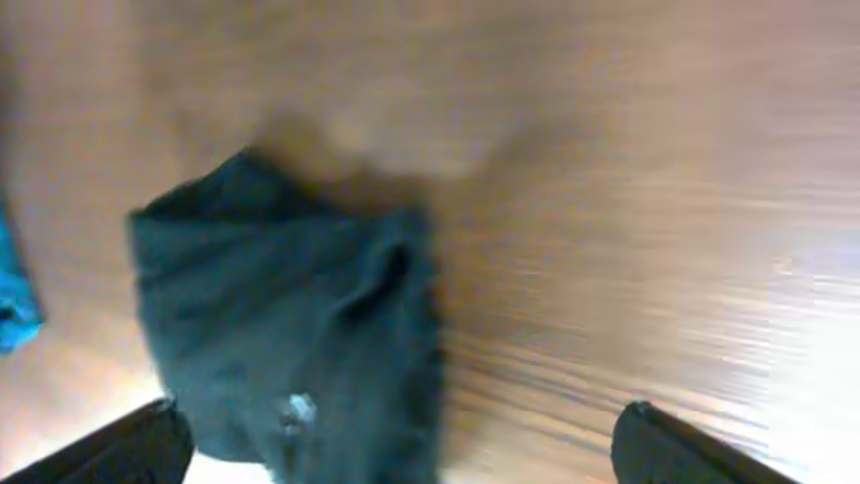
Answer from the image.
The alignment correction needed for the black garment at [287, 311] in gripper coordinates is 5 centimeters left and 3 centimeters down.
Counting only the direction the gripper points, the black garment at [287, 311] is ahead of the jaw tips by 9 centimeters.
